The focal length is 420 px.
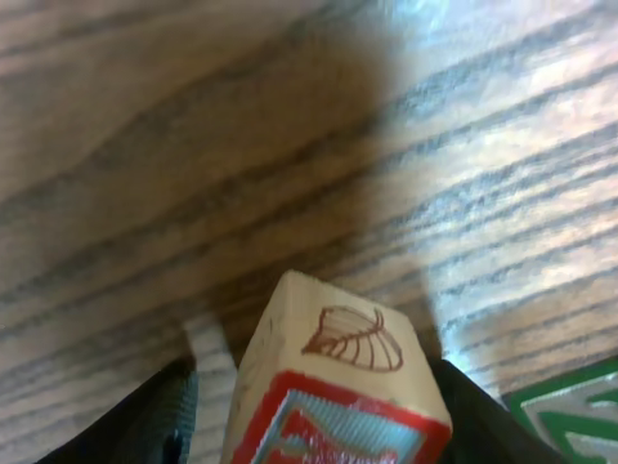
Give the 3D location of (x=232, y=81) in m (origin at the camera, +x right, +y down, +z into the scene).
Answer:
(-0.013, -0.026, 0.073)

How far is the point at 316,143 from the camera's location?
0.078 metres

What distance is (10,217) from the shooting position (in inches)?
3.24

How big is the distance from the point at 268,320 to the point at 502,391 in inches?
2.40

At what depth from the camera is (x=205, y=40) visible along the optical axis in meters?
0.071

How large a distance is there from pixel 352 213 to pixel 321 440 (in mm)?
41

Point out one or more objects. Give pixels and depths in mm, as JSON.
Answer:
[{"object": "red leaf-like drawing", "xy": [354, 343], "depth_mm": 75}]

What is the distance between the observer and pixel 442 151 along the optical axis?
79mm

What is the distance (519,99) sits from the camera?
75 mm

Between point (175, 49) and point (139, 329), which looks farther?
point (139, 329)

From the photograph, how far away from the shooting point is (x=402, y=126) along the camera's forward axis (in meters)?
0.077

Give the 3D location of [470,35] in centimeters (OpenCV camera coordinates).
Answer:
(2.8, -3.4, 7.1)

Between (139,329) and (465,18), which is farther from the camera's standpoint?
(139,329)

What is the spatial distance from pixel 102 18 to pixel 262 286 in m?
0.057

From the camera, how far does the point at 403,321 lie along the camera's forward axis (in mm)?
89

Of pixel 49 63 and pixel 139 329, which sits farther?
pixel 139 329

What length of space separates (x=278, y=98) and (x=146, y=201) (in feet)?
0.107

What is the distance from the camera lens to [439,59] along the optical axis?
7.3cm
